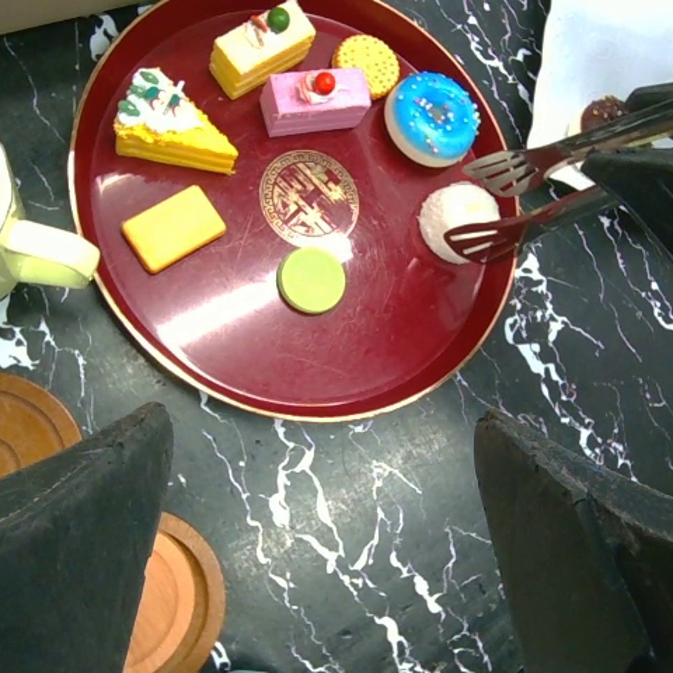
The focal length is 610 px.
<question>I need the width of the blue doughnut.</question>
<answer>2.6 inches</answer>
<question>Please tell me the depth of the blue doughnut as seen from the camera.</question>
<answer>16.6 inches</answer>
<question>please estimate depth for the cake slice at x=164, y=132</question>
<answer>13.9 inches</answer>
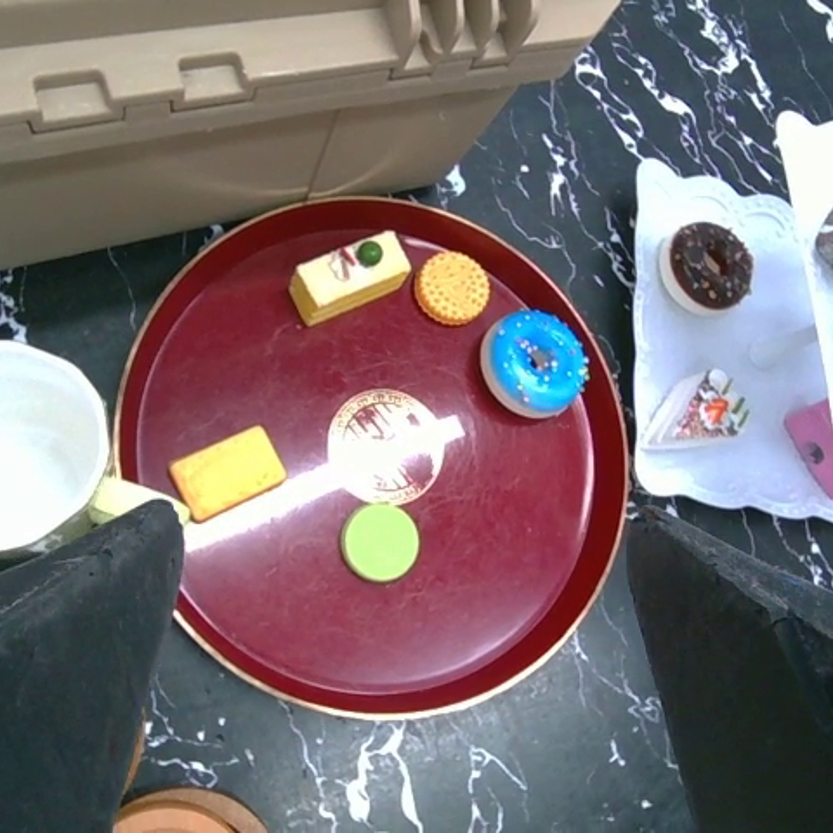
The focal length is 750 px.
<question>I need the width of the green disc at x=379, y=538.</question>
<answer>1.7 inches</answer>
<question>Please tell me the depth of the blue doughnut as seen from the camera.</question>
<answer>18.2 inches</answer>
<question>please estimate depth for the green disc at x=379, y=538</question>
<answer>16.8 inches</answer>
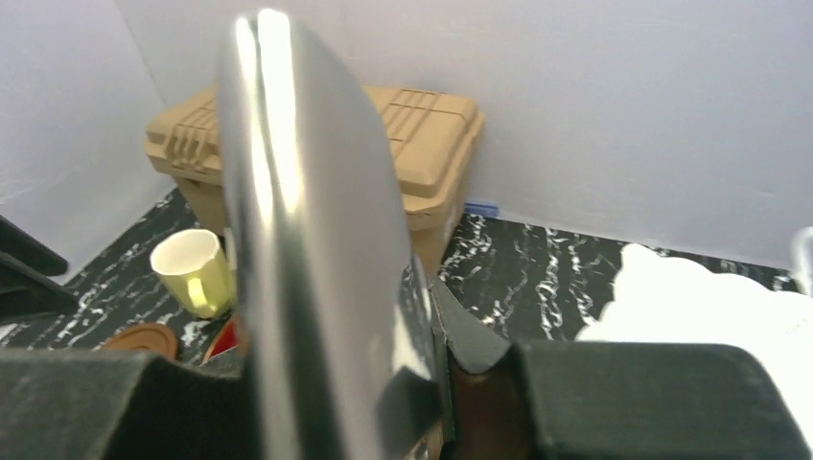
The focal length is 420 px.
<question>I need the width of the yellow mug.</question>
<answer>3.1 inches</answer>
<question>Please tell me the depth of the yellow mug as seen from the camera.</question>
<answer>20.6 inches</answer>
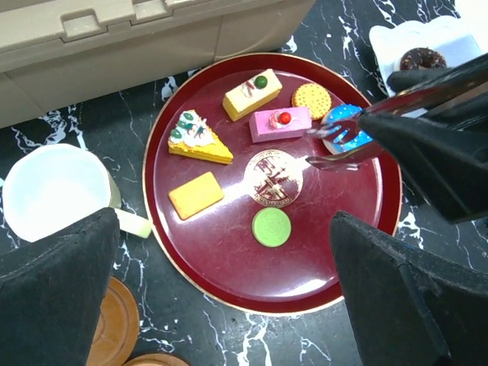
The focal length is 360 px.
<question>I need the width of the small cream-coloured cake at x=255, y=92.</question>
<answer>1.3 inches</answer>
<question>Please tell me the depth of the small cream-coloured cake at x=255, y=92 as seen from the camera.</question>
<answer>15.9 inches</answer>
